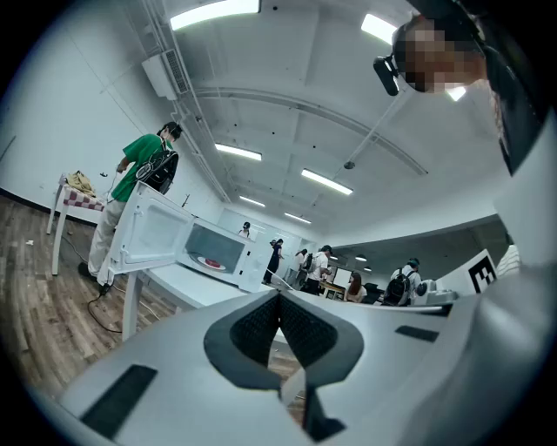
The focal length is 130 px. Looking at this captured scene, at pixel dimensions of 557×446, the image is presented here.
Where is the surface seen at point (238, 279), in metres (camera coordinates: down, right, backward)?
(0.264, -0.189, -0.599)

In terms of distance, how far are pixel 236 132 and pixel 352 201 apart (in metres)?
4.127

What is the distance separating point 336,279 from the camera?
105.10 inches

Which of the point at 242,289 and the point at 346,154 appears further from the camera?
the point at 346,154

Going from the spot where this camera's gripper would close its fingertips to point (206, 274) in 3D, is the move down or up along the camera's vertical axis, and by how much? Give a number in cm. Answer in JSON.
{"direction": "down", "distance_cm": 20.0}

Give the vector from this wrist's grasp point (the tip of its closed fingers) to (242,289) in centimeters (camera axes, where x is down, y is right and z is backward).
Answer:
(27.2, -18.2, -50.1)

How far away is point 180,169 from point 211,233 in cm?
369.5

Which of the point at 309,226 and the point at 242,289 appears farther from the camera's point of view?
the point at 309,226

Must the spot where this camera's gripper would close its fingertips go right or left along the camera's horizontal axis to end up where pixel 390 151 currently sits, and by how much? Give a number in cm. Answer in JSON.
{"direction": "right", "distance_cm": 217.7}

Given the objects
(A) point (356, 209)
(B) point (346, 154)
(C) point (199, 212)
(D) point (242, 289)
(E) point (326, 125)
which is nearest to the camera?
(D) point (242, 289)

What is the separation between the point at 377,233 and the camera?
2.897 meters

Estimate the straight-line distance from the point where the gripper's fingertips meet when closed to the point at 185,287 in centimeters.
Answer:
44.8

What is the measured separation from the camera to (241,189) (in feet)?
20.268

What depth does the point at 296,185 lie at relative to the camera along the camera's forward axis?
15.125 feet

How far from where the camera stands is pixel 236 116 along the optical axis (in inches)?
100.85

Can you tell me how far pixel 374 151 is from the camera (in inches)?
83.56

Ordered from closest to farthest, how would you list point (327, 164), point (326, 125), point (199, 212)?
point (326, 125)
point (327, 164)
point (199, 212)

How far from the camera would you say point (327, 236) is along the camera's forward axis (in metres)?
5.452

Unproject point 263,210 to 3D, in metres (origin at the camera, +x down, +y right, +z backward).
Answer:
(-0.677, -0.631, -5.986)

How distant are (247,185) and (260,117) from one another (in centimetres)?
363.5

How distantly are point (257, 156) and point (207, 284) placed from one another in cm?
289.7

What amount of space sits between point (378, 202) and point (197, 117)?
4.877 m

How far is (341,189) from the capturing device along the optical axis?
2.688 meters

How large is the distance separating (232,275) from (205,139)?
406.4 cm

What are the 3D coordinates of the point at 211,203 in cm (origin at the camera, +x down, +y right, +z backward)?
(-94.7, -287.6, -534.3)

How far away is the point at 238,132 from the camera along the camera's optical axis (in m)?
3.076

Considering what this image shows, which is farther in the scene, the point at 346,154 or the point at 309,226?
the point at 309,226
